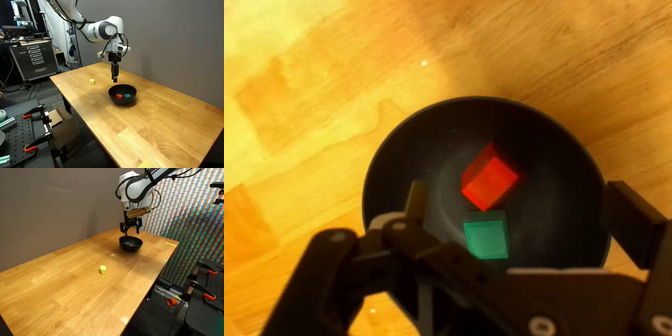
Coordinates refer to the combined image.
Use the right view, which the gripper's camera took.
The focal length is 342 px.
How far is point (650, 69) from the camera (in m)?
0.236
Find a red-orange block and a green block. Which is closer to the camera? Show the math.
Red-orange block: at (489, 183), depth ~ 24.3 cm
Green block: at (487, 239), depth ~ 27.0 cm
Depths: 24.3 < 27.0
Closer to the camera: red-orange block
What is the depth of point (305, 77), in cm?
29.7
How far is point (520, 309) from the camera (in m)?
0.072
